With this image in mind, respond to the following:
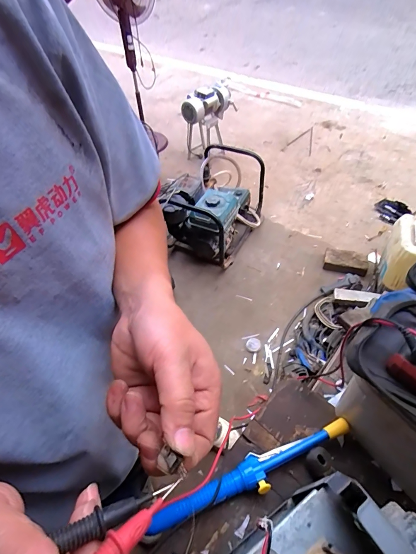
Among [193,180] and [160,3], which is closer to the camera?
[193,180]

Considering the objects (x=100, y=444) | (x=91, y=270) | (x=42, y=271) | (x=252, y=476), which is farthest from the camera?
(x=252, y=476)

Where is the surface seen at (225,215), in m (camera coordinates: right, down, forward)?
(0.078, -0.273, 1.396)

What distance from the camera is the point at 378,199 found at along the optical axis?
80.87 inches

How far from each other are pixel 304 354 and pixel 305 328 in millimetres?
140

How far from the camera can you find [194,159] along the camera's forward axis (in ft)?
6.645

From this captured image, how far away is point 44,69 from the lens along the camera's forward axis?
196mm

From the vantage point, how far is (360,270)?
1458 millimetres

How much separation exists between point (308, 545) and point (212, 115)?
1948mm

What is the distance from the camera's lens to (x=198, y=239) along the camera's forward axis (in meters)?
1.428

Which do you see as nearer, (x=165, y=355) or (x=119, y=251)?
(x=165, y=355)

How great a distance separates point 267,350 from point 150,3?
1.503 m

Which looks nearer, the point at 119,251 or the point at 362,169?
the point at 119,251

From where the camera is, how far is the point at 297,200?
1987 millimetres

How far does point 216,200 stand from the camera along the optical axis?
1.376 meters

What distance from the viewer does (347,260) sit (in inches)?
59.10

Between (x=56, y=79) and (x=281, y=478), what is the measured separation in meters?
0.503

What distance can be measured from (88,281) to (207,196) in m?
1.193

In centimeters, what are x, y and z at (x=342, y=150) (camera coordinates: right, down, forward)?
(104.7, -98.2, 246.7)

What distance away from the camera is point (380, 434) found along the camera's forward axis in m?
0.373

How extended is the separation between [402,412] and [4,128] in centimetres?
39.1

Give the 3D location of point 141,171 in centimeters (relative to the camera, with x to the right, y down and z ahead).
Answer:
(-6.7, -10.6, 31.8)

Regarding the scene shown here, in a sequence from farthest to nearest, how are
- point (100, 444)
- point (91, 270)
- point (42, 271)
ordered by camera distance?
point (100, 444) > point (91, 270) > point (42, 271)
